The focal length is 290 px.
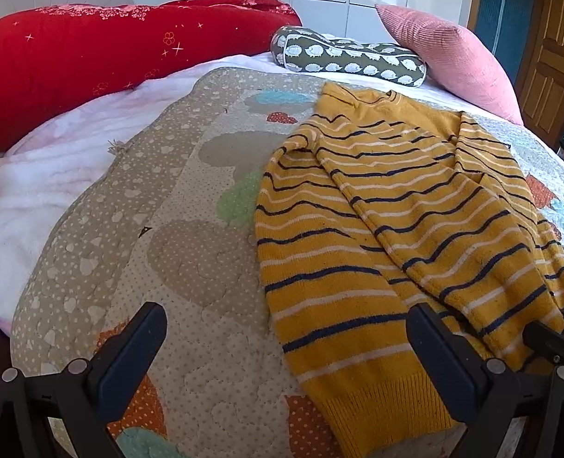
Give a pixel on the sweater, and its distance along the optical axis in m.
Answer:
[381, 234], 0.231 m

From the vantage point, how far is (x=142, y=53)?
1.559ft

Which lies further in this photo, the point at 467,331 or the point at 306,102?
the point at 306,102

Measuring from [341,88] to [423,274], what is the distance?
0.390 meters

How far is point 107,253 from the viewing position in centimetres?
20.3

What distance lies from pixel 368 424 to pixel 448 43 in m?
0.675

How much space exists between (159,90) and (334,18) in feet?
5.981

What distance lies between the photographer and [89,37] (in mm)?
371

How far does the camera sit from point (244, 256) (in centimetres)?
21.6

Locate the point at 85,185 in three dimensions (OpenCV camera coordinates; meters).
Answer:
(-0.222, -0.047, 0.264)

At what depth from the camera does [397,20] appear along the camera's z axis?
23.72 inches

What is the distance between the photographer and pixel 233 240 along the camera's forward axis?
0.749 ft

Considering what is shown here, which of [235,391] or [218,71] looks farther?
[218,71]

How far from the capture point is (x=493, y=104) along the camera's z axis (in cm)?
56.1

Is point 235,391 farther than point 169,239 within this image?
No

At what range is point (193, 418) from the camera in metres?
0.135

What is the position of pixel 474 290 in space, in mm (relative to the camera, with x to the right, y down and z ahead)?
(134, 44, 163)

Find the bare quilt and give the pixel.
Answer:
[178,262]

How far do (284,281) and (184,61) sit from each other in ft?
2.048
